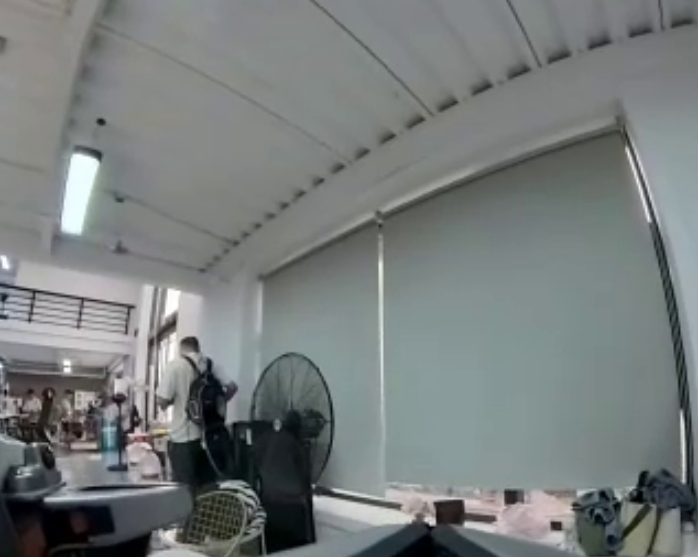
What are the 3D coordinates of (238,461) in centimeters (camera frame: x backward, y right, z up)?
(-217.2, -84.4, -124.3)

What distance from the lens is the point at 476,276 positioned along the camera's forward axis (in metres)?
1.85

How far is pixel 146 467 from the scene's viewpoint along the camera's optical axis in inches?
120.90

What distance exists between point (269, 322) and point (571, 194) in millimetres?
2782

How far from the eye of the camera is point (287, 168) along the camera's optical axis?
8.687ft

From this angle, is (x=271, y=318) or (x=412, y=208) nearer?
(x=412, y=208)

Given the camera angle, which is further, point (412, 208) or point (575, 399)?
point (412, 208)

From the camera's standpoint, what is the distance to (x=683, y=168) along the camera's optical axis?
1014 mm

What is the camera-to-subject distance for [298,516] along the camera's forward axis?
1.69m

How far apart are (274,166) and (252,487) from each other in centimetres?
225.0

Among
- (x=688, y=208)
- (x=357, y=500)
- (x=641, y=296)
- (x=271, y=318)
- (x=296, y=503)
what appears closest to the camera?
(x=688, y=208)

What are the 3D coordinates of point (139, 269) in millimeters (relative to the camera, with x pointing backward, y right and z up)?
(-3712, -2352, 180)

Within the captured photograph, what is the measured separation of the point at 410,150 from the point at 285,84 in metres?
0.87

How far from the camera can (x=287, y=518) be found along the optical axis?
1713 millimetres

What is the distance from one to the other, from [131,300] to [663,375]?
8.41 m

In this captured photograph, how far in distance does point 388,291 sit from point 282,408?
1043 mm

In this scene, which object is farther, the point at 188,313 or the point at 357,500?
the point at 188,313

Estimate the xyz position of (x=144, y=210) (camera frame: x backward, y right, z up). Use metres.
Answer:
(-3.047, -1.875, 0.674)

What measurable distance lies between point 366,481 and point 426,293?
1345 mm

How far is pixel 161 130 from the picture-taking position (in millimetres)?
2236

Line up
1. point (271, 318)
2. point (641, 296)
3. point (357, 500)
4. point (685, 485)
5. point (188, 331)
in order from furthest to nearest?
point (188, 331), point (271, 318), point (357, 500), point (641, 296), point (685, 485)

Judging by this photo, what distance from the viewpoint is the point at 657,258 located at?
1162mm

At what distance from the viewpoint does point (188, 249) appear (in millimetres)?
3805
